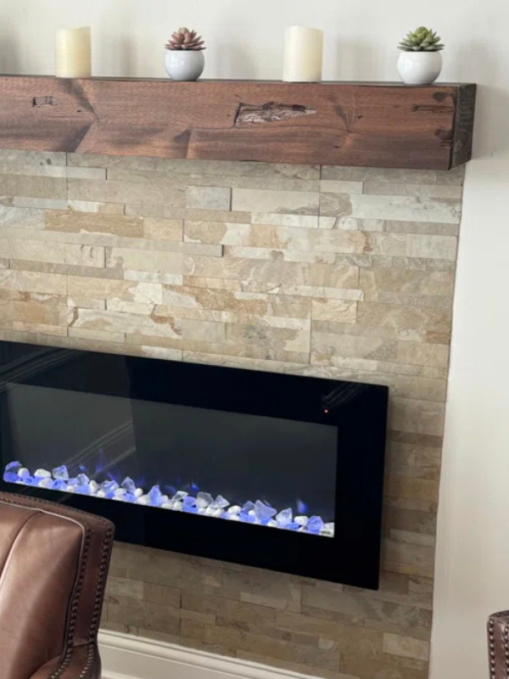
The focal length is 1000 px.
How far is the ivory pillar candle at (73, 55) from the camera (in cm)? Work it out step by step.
Opposite edges: (73, 27), (73, 78)
Actual size ≈ 11.7 cm
Size in pixels = 78 - 27 = 51 px
Distance from the camera = focal length * actual size / size in pixels = 1000 * 11.7 / 51 = 229.4 cm
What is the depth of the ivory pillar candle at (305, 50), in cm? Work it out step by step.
Opposite edges: (302, 26), (302, 82)
Actual size ≈ 12.0 cm
Size in pixels = 82 - 26 = 56 px
Distance from the camera = focal length * actual size / size in pixels = 1000 * 12.0 / 56 = 214.3 cm
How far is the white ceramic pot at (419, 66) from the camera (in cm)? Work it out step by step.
Opposite edges: (396, 68), (442, 68)
Actual size ≈ 9.3 cm
Size in pixels = 442 - 396 = 46 px
Distance from the camera = focal length * actual size / size in pixels = 1000 * 9.3 / 46 = 202.2 cm
